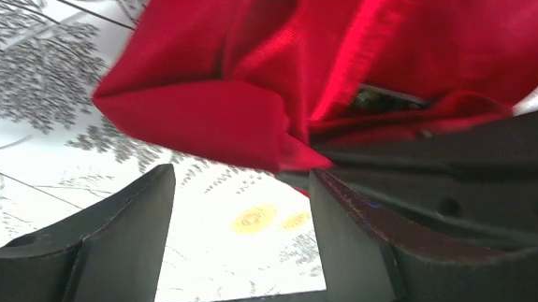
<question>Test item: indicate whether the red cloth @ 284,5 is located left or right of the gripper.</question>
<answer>right</answer>
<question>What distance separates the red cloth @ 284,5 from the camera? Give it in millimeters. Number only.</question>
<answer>131</answer>
